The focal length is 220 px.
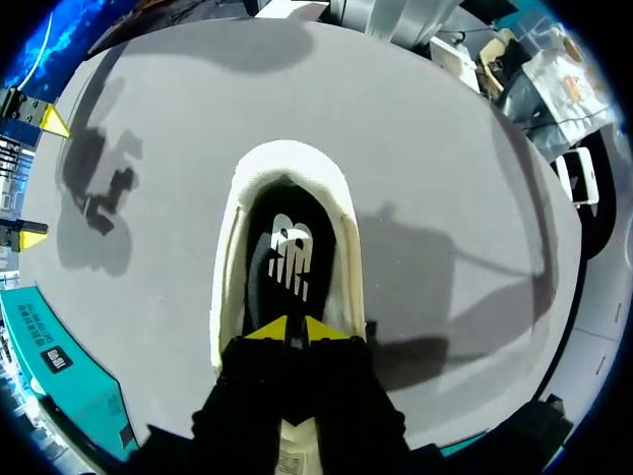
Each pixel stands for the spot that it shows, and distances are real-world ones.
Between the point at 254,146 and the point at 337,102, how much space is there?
10.1 cm

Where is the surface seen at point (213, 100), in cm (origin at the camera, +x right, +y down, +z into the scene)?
(-11.4, -15.6, 18.7)

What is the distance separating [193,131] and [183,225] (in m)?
0.103

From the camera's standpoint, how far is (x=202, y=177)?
0.185m

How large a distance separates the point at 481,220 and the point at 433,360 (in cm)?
17.8

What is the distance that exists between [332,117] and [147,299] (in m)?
0.280

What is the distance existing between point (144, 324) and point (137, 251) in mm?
87

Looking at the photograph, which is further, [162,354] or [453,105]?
[453,105]

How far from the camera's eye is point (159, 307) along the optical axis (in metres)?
0.178

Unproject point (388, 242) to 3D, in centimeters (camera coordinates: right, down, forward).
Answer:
(6.8, 0.5, 19.7)

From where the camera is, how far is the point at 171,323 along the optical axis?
0.178 metres

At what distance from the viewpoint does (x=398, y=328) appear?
196 millimetres

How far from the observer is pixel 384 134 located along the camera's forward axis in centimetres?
19.9

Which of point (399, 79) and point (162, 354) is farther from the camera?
point (399, 79)

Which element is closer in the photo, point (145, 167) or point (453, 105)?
point (145, 167)

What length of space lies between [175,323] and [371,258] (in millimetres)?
213

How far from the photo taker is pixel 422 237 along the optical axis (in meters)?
0.200

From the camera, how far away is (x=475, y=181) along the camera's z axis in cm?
20.7

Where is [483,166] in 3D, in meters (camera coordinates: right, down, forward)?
(0.222, -0.093, 0.209)

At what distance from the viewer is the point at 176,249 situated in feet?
0.596

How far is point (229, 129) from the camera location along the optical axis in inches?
7.40
